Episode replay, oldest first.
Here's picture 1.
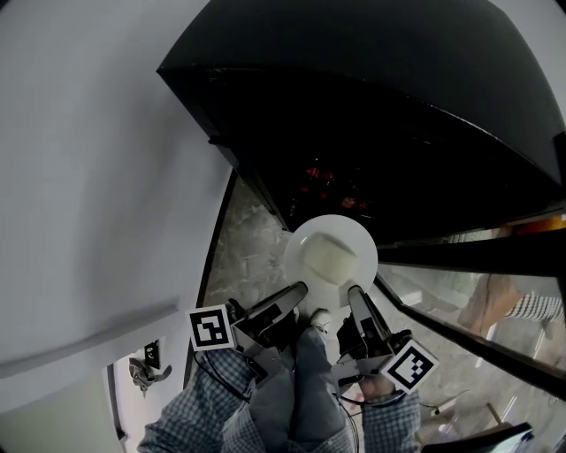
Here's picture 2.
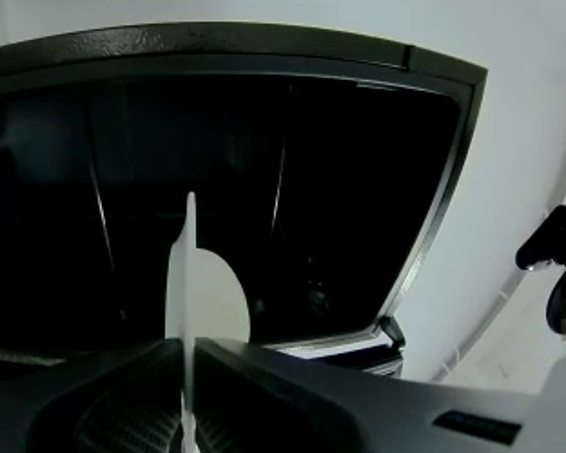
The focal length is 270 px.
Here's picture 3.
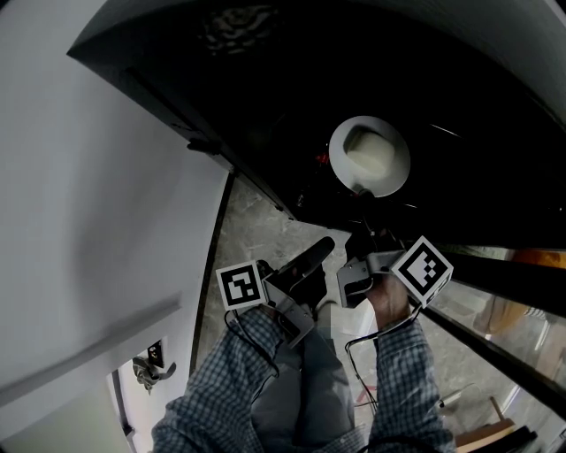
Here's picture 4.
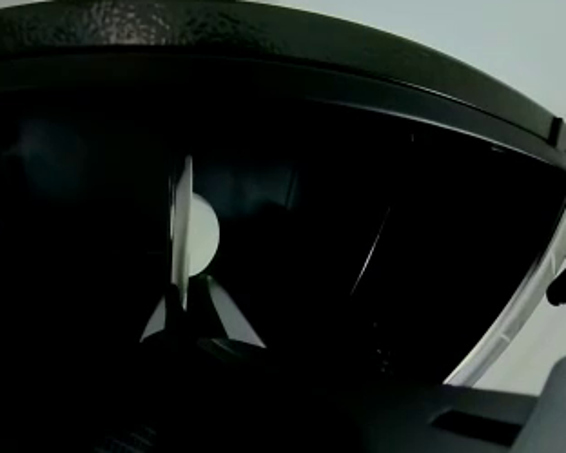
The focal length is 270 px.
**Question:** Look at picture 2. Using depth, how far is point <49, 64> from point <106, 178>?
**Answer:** About 36.7 centimetres.

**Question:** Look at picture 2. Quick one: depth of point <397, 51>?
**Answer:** About 19.5 centimetres.

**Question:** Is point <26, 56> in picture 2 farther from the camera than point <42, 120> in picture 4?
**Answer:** No.

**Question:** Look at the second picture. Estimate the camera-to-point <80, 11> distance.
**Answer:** About 35.1 centimetres.

